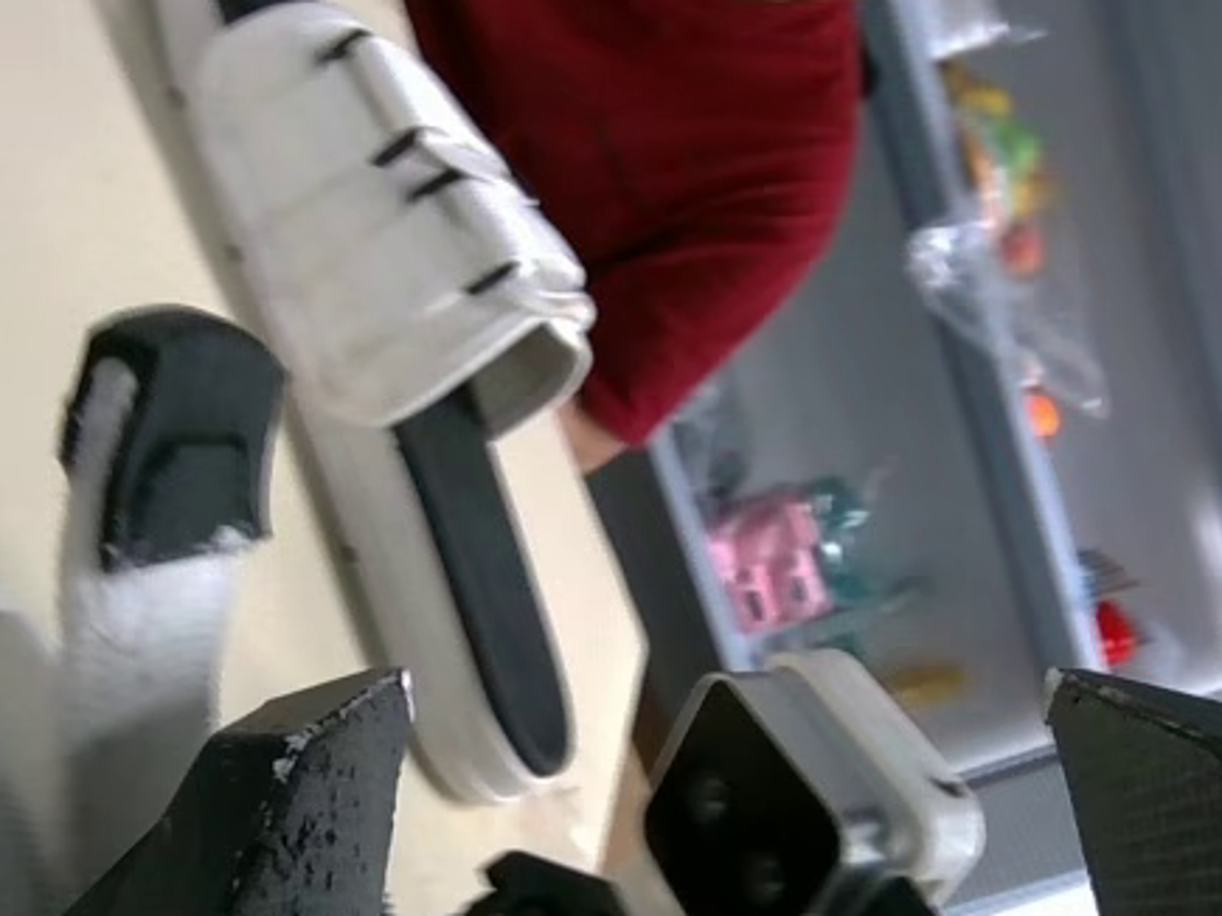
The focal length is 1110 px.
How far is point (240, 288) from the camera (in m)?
0.30
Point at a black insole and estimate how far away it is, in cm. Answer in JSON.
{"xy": [445, 450], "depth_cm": 34.0}
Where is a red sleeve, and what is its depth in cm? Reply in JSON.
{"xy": [681, 299], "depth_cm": 91.0}
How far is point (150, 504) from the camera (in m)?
0.09
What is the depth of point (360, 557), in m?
0.31
